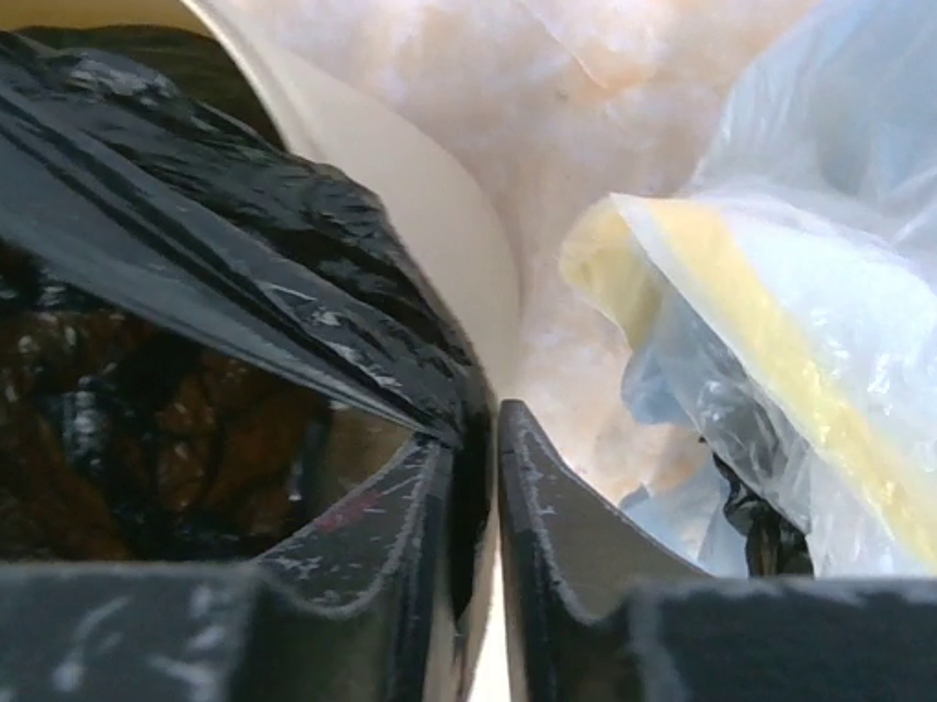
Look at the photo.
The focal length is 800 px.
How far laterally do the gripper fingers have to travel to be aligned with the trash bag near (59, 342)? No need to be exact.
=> 6in left
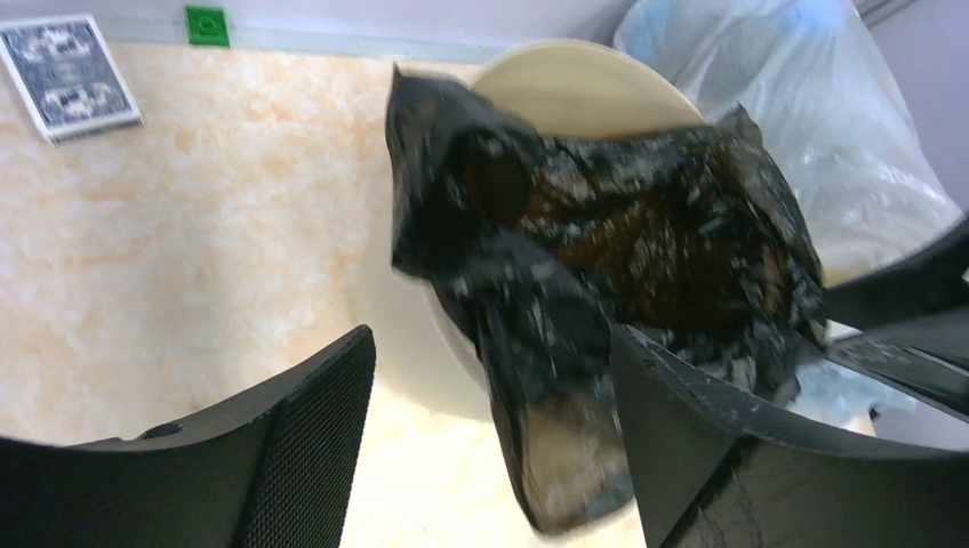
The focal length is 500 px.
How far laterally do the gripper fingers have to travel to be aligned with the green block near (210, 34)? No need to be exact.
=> 10in left
